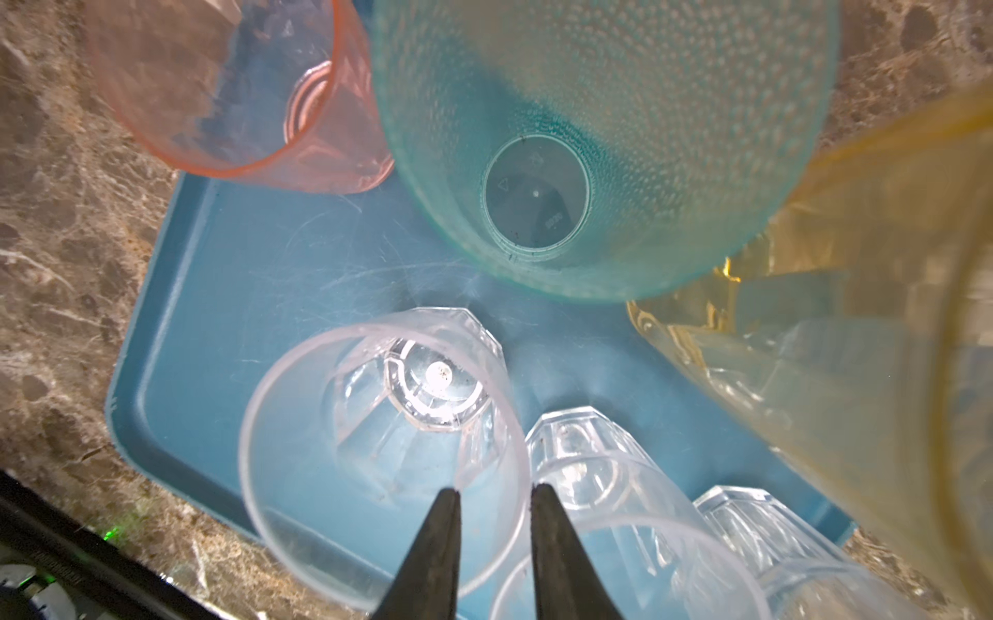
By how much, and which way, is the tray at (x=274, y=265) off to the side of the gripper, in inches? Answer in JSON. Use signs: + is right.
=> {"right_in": -4.5}
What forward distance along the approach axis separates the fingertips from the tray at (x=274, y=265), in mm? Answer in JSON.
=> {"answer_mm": 113}
